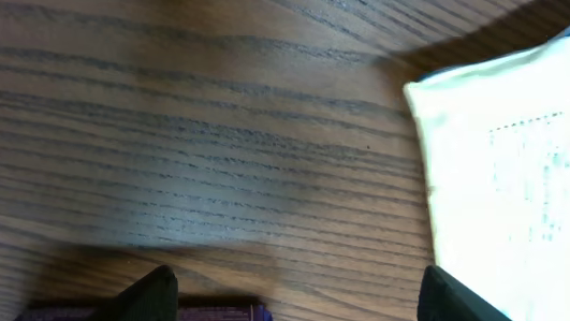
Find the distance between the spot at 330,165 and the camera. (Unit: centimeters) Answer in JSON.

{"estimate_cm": 15.6}

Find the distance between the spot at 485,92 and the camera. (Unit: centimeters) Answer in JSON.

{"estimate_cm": 14.2}

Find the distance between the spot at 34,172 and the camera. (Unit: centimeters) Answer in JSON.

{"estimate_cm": 14.2}

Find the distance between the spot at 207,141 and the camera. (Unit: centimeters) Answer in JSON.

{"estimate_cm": 14.4}

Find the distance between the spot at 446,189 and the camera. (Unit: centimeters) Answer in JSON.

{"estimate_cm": 16.2}

